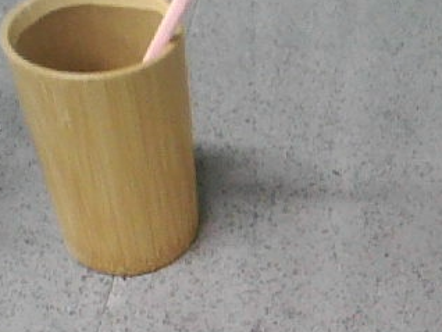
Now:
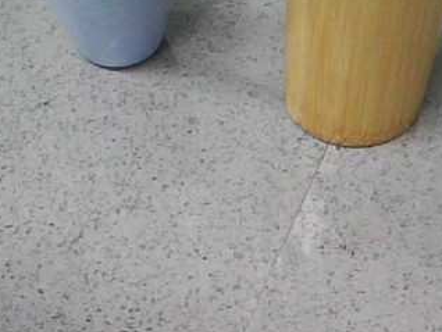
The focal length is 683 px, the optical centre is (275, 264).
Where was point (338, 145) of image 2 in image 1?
[123, 275]
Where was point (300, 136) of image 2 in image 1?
[85, 274]
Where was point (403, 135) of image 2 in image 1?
[187, 253]
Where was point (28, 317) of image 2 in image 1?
out of view
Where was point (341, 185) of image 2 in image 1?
[131, 315]
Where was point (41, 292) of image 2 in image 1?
out of view
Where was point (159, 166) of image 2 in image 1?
out of view
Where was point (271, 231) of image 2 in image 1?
out of view
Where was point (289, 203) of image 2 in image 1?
out of view
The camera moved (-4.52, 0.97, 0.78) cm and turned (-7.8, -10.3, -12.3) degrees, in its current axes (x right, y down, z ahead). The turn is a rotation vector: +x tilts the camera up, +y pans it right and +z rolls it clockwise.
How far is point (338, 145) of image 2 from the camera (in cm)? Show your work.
Match in image 1: (123, 275)
Lens distortion: small
Without the rotation = (123, 275) rotated by (7.8, 10.3, 12.3) degrees = (258, 164)
Parallax in x = 258 - 338 = -80 px
Pixels from centre = 258 - 275 = -17 px
Depth = (focal length * move right - pixels from centre * move ahead) / parallax = (683 * (-4.52) - (-17) * 0.78) / (-80) = (-3087.16 - (-13.26)) / (-80) = -3073.9 / (-80) = 38.4 cm
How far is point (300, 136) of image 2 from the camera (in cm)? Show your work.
Match in image 1: (85, 274)
Lens distortion: small
Without the rotation = (85, 274) rotated by (7.8, 10.3, 12.3) degrees = (222, 155)
Parallax in x = 222 - 300 = -78 px
Pixels from centre = 222 - 275 = -53 px
Depth = (focal length * move right - pixels from centre * move ahead) / parallax = (683 * (-4.52) - (-53) * 0.78) / (-78) = (-3087.16 - (-41.34)) / (-78) = -3045.82 / (-78) = 39.0 cm
